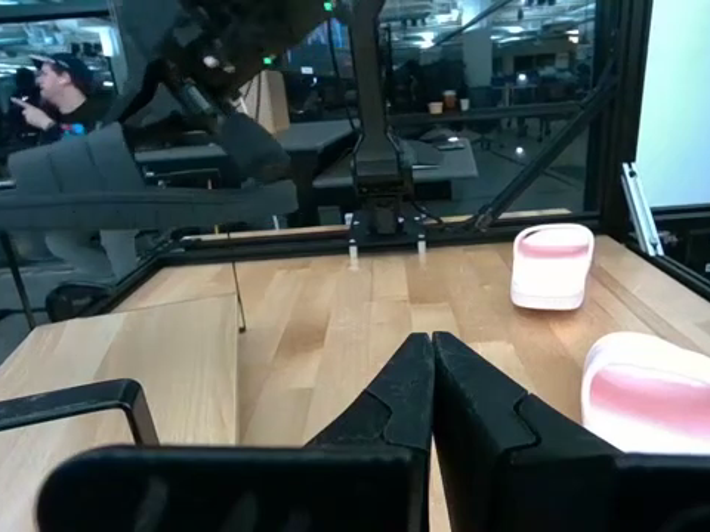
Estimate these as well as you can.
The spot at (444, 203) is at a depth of 101.6cm.
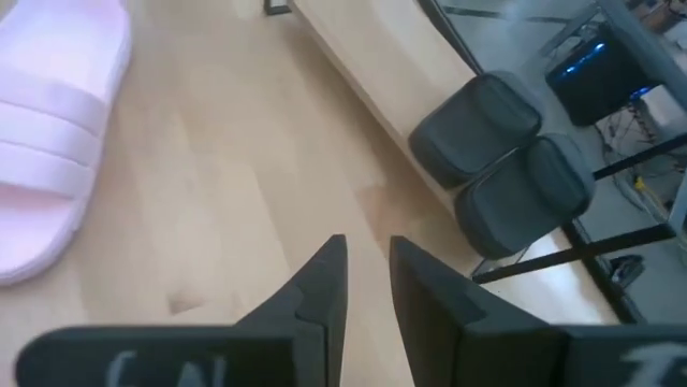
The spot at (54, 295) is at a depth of 22.3cm.
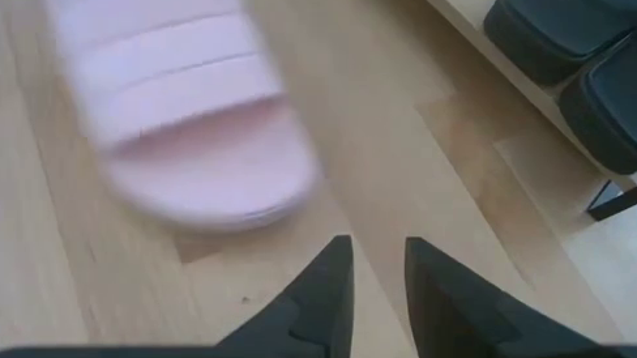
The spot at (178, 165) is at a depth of 22.5cm.
